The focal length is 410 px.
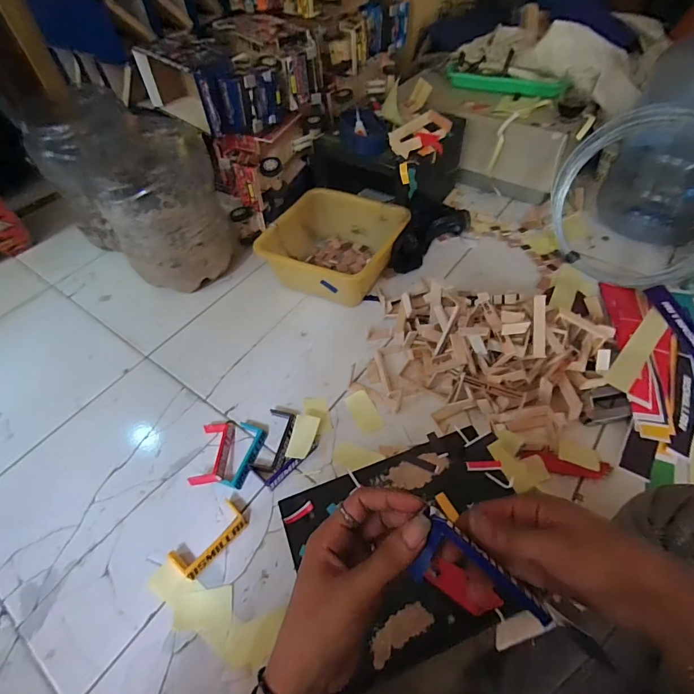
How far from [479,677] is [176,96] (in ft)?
4.065

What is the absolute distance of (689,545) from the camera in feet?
1.435

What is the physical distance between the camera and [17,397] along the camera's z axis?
80.4 centimetres

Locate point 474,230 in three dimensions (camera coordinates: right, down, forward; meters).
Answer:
(0.319, -0.291, 1.029)

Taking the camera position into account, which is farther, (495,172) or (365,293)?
(495,172)

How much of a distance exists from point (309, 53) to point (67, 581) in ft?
3.493

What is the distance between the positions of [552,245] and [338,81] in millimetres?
674

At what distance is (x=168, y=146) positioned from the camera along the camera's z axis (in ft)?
2.966

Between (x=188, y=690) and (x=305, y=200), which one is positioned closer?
(x=188, y=690)

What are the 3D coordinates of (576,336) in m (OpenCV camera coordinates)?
(0.415, -0.019, 0.744)

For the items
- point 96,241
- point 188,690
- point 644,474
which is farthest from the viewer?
point 96,241

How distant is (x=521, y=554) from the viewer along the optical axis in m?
0.273

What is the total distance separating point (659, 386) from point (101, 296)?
45.23 inches

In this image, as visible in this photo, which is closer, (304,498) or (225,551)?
(304,498)

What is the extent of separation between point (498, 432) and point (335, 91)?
924mm

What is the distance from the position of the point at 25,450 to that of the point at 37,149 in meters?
0.618

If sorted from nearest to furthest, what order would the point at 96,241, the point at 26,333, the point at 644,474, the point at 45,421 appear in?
the point at 644,474, the point at 45,421, the point at 26,333, the point at 96,241

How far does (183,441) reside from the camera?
0.730 metres

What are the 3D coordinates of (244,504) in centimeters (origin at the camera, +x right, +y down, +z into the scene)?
(-16.0, 24.8, 64.5)

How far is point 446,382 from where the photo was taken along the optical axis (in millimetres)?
737

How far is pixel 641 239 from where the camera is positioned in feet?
3.059

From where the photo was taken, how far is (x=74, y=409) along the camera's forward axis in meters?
0.802

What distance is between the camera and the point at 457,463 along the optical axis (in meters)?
0.528
